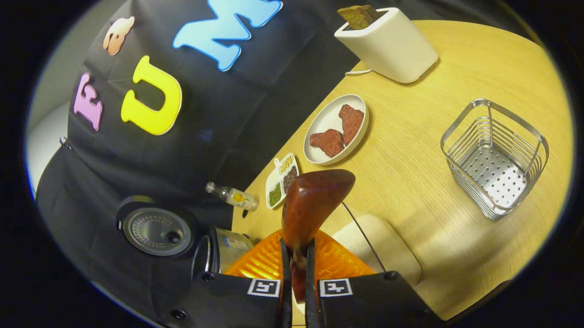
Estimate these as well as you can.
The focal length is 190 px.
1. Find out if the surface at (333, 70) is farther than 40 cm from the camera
yes
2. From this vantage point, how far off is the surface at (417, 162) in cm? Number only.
23.5
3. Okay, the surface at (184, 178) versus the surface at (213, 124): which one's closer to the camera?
surface at (213, 124)
